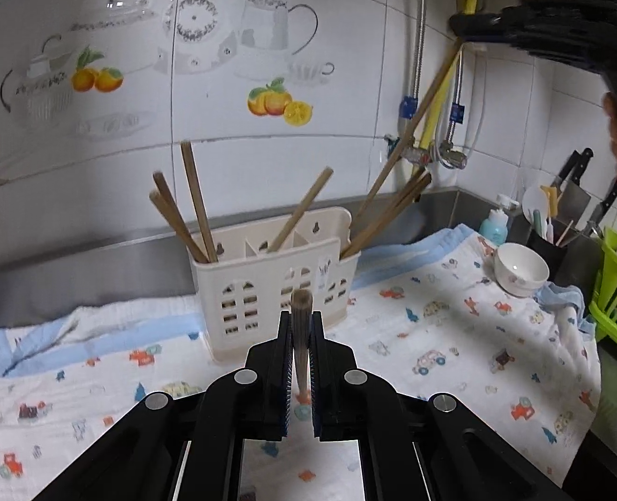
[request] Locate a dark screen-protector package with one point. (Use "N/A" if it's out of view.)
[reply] N/A
[request] printed cloth visible?
[reply] yes
[request] Of the two, pixel (226, 466) and pixel (185, 316), which one is farther back?
[reply] pixel (185, 316)
[request] Order the cream holder @ (276, 291) and pixel (520, 108) by distance to the camera: which is closest? (Use "N/A" if it's out of view.)
[reply] cream holder @ (276, 291)
[request] Pixel (396, 219) or pixel (443, 374): which one is nearer the camera?
[reply] pixel (443, 374)
